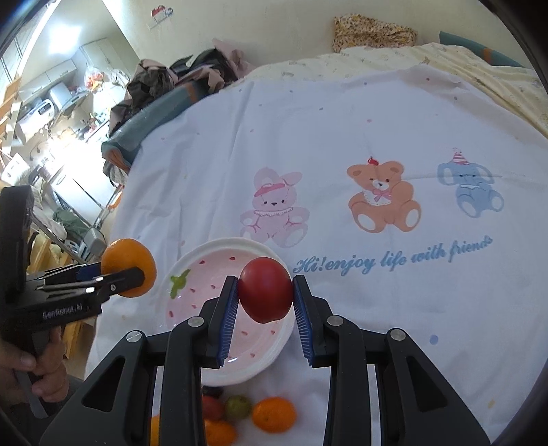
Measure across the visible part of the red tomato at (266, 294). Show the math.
Actual size ≈ 3.7 cm
Endpoints: (256, 258), (273, 320)
Size in the image = √((273 - 256)² + (320 - 258)²) = 64 px
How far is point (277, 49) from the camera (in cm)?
102.1
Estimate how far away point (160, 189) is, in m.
0.44
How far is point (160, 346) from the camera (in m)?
0.06
